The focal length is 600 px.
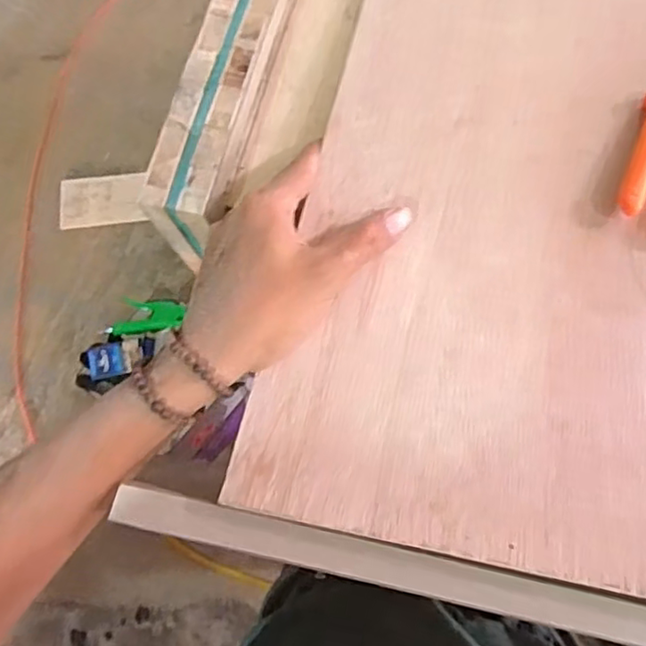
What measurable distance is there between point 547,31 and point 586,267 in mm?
177

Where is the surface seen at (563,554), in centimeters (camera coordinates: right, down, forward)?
(11.4, 10.9, 28.6)

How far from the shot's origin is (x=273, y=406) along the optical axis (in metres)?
0.319

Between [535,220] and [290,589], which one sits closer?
[535,220]

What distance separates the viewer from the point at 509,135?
366 millimetres

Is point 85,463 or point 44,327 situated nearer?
point 85,463

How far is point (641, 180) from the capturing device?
1.099 ft

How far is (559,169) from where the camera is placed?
0.356m

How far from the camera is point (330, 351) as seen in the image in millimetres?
327

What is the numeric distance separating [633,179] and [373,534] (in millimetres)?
247

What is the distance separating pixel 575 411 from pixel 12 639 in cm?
163.9

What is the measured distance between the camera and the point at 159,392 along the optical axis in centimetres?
30.5

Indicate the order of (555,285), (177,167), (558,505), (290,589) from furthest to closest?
1. (290,589)
2. (177,167)
3. (555,285)
4. (558,505)

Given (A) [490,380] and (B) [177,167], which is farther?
(B) [177,167]

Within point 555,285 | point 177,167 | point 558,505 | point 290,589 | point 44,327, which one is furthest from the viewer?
point 44,327

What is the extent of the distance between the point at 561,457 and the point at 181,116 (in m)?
0.295

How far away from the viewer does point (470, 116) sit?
37.3cm

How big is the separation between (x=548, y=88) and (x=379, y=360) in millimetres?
217

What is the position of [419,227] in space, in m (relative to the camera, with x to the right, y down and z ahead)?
(0.057, -0.056, 0.348)

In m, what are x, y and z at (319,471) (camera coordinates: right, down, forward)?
(-0.001, 0.073, 0.308)

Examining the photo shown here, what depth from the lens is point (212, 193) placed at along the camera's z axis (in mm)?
366

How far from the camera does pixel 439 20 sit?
0.398m

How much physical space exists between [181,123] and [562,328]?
0.259m
